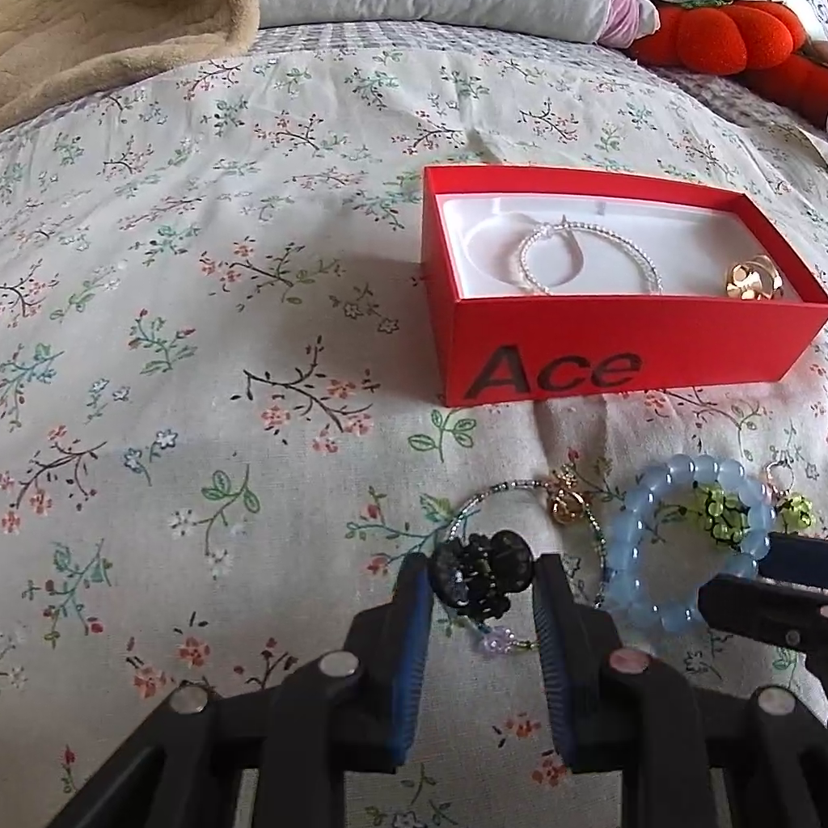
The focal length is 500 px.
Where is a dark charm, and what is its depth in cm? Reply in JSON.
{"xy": [471, 576], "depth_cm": 11.5}
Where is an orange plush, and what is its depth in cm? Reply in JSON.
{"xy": [772, 65], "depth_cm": 54.3}
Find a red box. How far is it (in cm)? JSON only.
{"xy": [525, 346], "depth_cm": 17.1}
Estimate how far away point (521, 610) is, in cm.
15.6
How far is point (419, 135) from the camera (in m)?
0.337
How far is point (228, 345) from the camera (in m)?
0.189
